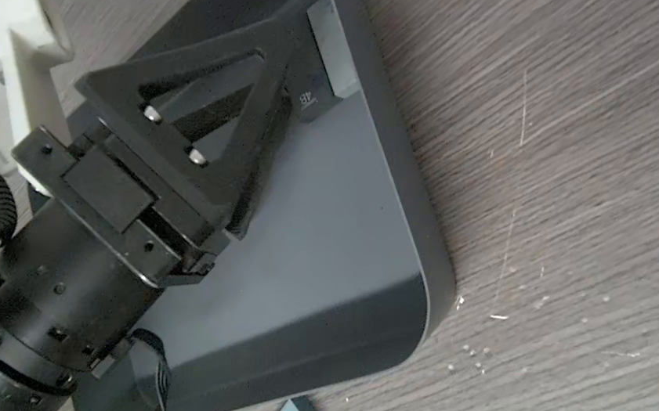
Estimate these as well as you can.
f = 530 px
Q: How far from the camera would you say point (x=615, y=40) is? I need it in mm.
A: 187mm.
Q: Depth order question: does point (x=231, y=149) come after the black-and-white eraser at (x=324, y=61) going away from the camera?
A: no
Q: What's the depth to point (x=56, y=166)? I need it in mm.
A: 188mm or so.
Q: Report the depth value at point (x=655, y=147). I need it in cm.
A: It's 18.0cm away.
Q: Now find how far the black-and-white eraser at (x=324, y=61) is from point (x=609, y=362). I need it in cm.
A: 17.7cm or so.
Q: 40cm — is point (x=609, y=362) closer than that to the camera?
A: yes
